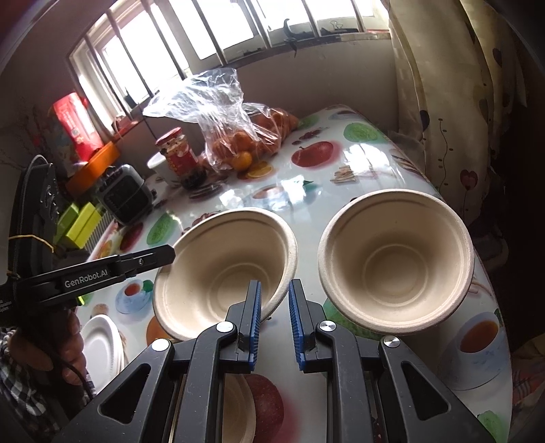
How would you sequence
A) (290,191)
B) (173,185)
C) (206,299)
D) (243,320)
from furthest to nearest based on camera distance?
(173,185) > (290,191) > (206,299) > (243,320)

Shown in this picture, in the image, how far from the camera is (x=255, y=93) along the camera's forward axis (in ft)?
1.659

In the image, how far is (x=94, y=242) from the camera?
0.500 m

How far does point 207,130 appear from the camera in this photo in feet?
1.278

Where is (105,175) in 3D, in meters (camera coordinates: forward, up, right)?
(0.394, 0.144, -0.421)

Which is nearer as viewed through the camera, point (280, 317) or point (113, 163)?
point (280, 317)

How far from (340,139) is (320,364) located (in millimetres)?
378

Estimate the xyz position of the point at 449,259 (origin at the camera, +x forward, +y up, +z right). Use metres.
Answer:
(0.126, -0.022, 0.147)

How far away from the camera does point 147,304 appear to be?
260 mm

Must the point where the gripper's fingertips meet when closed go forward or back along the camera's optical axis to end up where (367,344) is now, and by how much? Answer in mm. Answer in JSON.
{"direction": "back", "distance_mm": 58}

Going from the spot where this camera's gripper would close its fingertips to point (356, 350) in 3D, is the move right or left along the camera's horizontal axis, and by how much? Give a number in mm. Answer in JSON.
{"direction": "right", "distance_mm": 30}

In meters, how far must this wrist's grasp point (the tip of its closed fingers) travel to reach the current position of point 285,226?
0.051

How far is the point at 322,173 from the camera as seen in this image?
1.026ft

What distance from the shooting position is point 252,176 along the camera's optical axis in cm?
38.0

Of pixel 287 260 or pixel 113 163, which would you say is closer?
pixel 287 260

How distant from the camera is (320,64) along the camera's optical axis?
428 mm

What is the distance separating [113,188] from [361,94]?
699 mm

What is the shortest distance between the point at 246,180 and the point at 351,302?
301 mm

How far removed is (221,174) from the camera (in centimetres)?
42.9

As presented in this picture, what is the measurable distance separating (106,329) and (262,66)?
27.29 inches

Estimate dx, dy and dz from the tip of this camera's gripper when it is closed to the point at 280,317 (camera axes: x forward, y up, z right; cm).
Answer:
(6.3, -4.6, 0.8)

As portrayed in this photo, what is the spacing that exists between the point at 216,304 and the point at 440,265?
8.17 inches

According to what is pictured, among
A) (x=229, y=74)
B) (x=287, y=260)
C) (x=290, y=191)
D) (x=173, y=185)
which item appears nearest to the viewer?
(x=287, y=260)

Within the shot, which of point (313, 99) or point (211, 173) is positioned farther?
point (313, 99)

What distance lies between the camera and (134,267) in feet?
0.431

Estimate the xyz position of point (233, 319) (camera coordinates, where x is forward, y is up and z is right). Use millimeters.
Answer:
(89, -40, -17)

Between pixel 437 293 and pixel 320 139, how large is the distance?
354 millimetres
